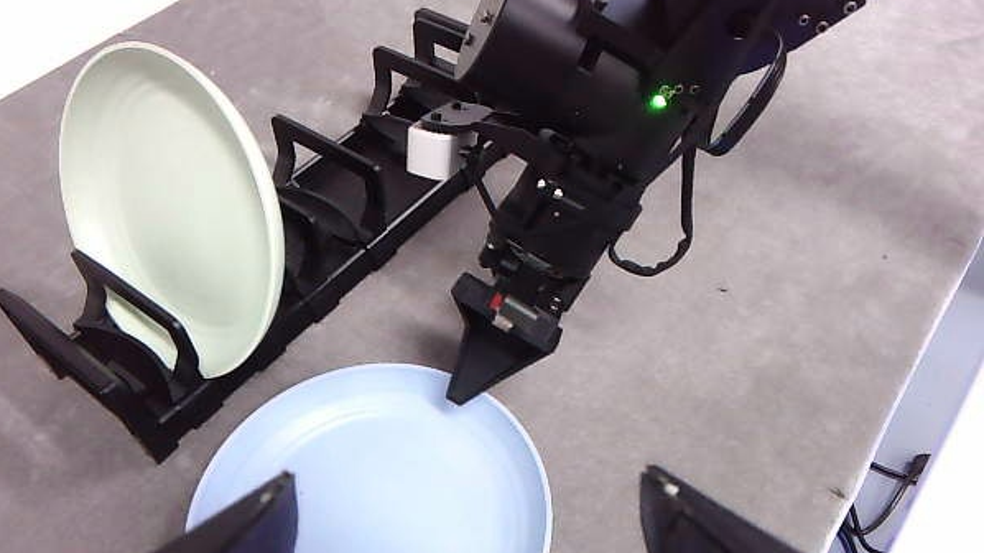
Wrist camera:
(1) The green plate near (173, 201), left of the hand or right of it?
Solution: left
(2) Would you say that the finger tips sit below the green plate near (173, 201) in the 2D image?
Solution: yes
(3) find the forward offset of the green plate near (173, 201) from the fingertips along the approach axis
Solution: 35.3 cm
